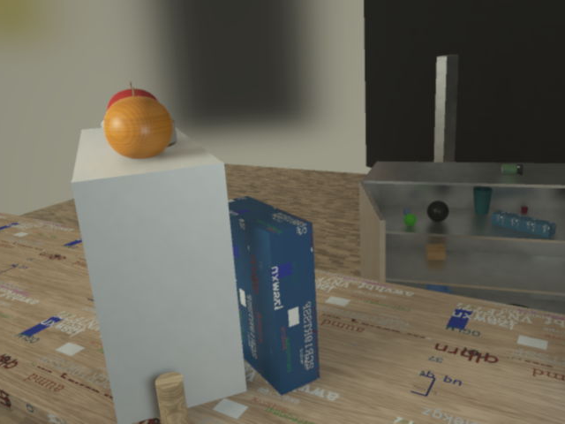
**Question:** Check: the box at pixel (275, 292) nearer than 120 centimetres to camera? Format: JSON
**Answer:** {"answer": true}

**Question:** Estimate depth: pixel (41, 382). In centimeters, please. Roughly is fine. Format: JSON
**Answer:** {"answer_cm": 69}

**Question:** camera to the cylinder at pixel (172, 398) distance pls
In centimeters, please. Roughly is fine. Format: JSON
**Answer:** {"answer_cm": 57}

**Question:** the camera and pixel (178, 260) less than 20 centimetres apart? Format: JSON
**Answer:** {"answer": false}

